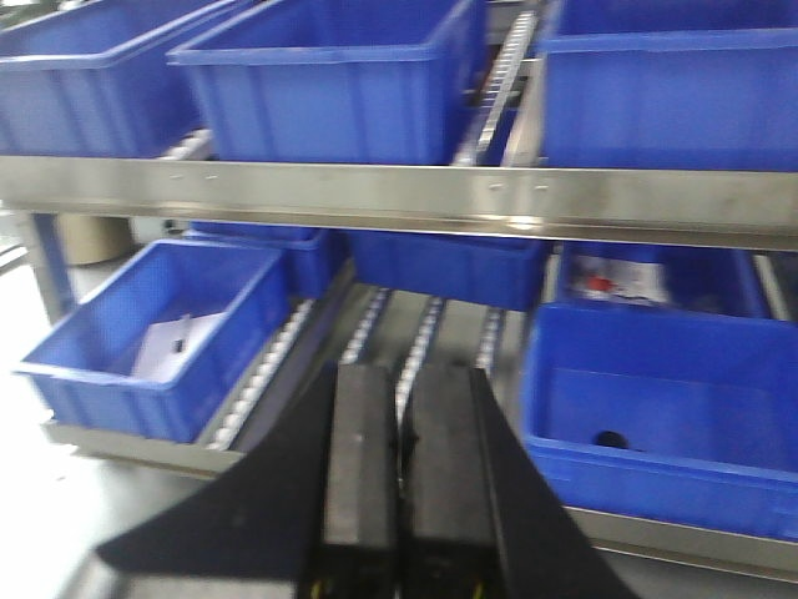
The blue crate near 84,398 has a width of 47cm.
In this image, the depth of the blue crate near 84,398 is roughly 106cm.
